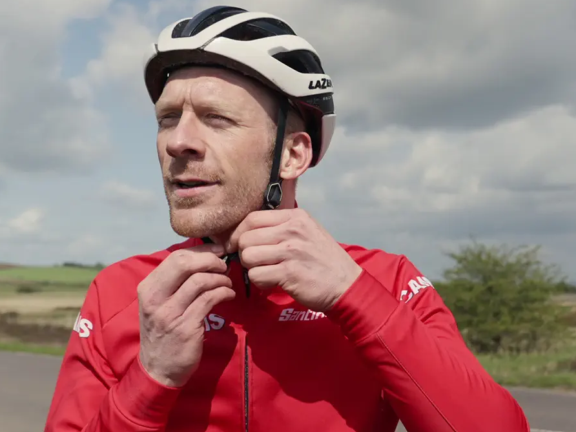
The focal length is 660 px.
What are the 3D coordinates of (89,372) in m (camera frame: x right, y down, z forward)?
(-0.69, 0.55, 2.29)

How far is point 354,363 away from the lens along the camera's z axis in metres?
2.36

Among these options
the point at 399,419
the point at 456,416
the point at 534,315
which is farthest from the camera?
the point at 534,315

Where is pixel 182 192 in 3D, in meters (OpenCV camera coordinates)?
(-0.35, -0.08, 2.17)

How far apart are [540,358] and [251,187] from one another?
16.5m

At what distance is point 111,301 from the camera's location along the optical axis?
95.3 inches

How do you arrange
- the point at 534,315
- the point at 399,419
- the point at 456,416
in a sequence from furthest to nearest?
the point at 534,315 > the point at 399,419 > the point at 456,416

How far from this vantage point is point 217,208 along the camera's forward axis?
7.03 feet

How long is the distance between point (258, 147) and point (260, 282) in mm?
545

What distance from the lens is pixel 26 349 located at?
69.6 feet

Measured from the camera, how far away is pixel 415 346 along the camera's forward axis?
1958 mm

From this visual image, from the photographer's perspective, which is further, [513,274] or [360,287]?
[513,274]

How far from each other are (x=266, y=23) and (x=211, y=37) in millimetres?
300

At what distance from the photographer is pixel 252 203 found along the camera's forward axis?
88.0 inches

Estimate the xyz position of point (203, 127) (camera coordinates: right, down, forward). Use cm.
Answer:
(-29, -30, 220)

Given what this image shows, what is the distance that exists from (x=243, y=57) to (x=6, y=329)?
28785 mm

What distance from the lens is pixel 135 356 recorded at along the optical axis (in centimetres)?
224

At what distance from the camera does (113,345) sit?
90.1 inches

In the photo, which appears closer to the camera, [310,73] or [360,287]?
[360,287]

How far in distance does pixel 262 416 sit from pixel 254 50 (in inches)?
49.7

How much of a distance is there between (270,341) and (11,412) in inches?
417

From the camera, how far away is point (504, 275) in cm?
1836

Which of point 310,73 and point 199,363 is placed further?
point 310,73
